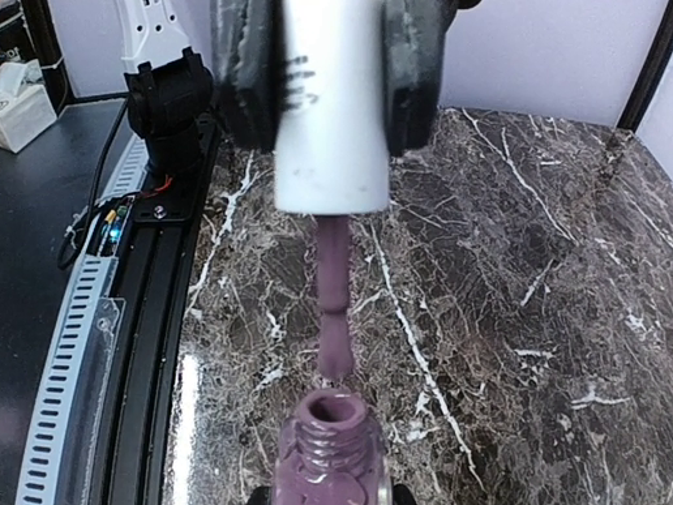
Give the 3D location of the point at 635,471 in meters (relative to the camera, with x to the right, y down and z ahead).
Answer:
(0.264, 0.187, 0.297)

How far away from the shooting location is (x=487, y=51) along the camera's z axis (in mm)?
628

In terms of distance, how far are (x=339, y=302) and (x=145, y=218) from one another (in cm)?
43.9

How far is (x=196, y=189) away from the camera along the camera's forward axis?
482mm

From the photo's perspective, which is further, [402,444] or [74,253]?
[74,253]

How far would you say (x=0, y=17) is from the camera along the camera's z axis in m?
0.684

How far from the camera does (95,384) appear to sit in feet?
1.075

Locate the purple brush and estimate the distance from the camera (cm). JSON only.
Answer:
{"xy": [334, 296], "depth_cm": 6.3}

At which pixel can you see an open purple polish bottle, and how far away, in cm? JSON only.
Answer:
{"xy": [330, 504], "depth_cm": 6.3}

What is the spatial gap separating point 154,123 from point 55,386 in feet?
0.873

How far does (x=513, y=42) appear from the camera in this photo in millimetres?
617

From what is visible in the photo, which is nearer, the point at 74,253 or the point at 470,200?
the point at 74,253

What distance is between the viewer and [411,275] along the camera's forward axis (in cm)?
42.7

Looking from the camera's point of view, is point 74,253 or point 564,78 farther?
point 564,78

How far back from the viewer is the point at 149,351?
355 mm

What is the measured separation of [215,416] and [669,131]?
0.817 meters

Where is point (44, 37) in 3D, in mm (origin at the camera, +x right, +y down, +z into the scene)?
(-442, -337, 531)

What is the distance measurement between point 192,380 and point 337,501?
0.309m

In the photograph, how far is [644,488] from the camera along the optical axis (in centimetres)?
28.6

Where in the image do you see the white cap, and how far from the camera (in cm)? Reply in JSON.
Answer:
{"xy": [334, 94], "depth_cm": 5.2}
